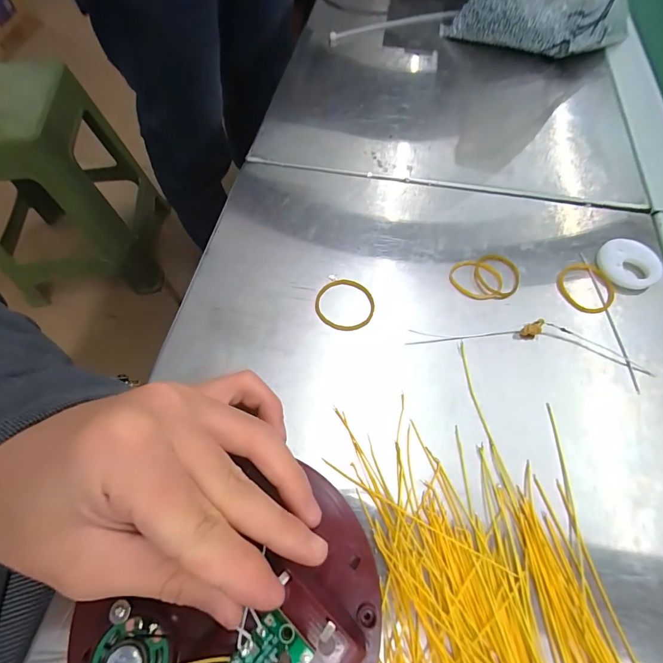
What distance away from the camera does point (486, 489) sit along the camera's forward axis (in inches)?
7.01

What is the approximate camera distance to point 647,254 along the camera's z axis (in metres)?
0.23

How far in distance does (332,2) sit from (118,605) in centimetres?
57.7

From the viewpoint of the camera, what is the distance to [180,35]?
48.4 cm

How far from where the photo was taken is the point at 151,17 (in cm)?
45.5

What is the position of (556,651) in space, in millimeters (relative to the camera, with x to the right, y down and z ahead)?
(90, 129, 148)

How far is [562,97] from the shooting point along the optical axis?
37.2cm

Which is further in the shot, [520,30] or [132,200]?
[132,200]

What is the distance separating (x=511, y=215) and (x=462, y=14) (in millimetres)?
248

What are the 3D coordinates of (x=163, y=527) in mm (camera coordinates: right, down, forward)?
(-53, 62, 115)

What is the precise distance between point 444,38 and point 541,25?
8.8 centimetres

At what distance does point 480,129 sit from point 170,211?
3.537 feet

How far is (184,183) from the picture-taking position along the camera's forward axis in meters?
0.70

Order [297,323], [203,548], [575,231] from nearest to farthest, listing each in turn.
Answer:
[203,548]
[297,323]
[575,231]

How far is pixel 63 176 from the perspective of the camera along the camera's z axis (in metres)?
0.77

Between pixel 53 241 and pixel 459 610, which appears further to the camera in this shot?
pixel 53 241

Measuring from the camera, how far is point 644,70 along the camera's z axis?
41.6cm

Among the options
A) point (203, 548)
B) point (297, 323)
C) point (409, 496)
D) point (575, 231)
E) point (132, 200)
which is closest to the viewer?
point (203, 548)

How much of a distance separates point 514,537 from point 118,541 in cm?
16.2

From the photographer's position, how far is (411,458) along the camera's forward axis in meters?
0.18

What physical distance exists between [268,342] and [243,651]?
13.4 cm

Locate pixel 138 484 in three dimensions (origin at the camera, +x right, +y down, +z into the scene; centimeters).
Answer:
(-6.0, 4.8, 11.4)

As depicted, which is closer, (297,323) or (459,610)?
(459,610)
